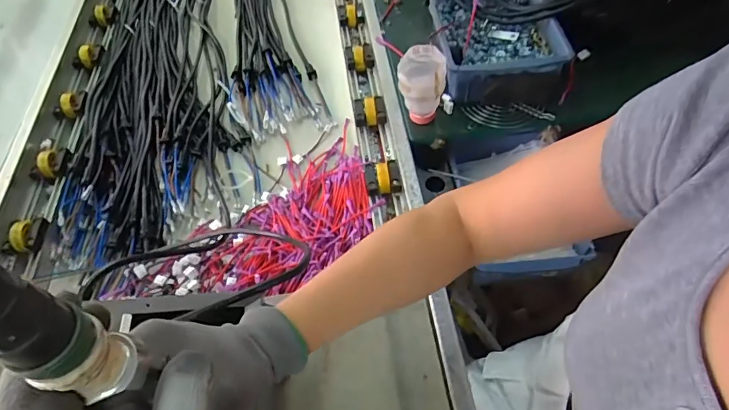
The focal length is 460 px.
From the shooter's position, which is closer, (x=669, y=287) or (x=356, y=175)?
(x=669, y=287)

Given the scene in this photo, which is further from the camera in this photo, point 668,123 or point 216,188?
point 216,188

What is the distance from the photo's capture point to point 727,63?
24.8 centimetres

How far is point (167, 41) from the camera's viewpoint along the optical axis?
100.3 cm

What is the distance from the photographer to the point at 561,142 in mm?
354

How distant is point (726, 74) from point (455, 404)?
37.9 centimetres

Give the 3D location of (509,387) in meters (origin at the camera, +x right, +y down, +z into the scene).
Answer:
(0.184, 0.231, 0.581)

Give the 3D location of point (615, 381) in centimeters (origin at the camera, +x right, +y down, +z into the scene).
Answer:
(15.1, 10.6, 27.6)

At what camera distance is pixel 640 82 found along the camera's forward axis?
2.600 feet

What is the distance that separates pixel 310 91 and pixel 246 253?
37.9cm

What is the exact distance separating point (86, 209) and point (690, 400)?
2.634 ft

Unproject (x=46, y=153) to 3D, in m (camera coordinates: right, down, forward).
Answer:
(-0.533, -0.087, 0.769)

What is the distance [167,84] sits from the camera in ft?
3.00

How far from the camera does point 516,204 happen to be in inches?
14.16

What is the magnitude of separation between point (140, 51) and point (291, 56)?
1.074 ft

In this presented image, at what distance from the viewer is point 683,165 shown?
0.26 meters

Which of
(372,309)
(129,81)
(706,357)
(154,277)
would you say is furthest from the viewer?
(129,81)

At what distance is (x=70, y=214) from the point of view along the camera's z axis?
2.393ft

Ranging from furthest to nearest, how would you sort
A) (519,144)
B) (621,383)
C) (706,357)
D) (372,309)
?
1. (519,144)
2. (372,309)
3. (621,383)
4. (706,357)

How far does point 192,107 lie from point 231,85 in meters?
0.09

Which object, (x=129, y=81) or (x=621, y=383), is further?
(x=129, y=81)

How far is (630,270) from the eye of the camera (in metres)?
0.29

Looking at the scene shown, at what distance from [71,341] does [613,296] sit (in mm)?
297
